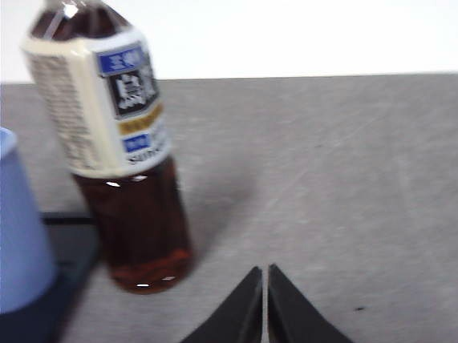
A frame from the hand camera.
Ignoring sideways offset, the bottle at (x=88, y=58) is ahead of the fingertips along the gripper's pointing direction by 7.6 centimeters.
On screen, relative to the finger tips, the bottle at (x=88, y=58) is higher.
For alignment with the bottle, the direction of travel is left.
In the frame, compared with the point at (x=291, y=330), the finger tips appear higher.
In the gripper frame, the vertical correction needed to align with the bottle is 6.9 centimeters up.
